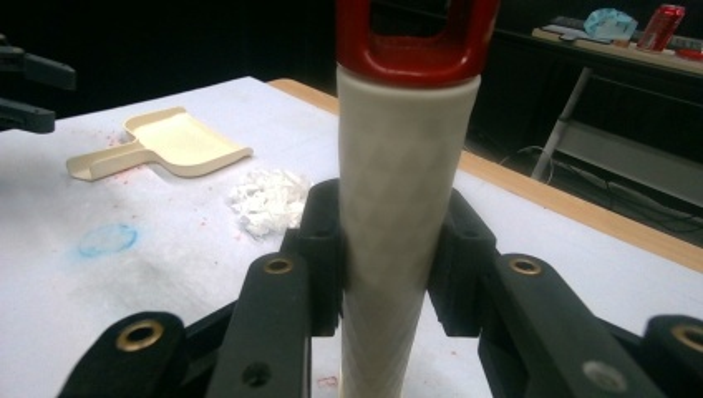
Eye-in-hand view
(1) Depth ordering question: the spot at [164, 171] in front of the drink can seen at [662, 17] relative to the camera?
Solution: yep
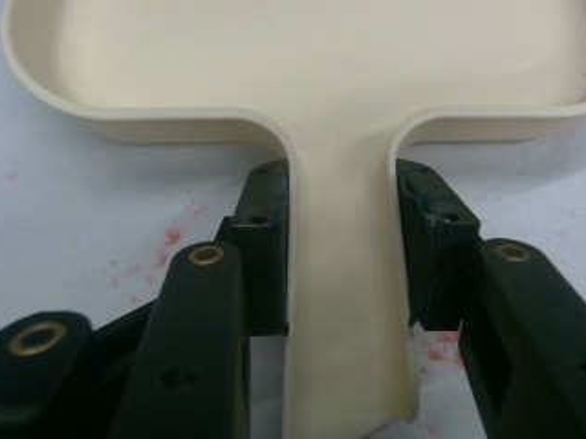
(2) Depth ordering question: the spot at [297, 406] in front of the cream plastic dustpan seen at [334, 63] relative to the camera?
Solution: yep
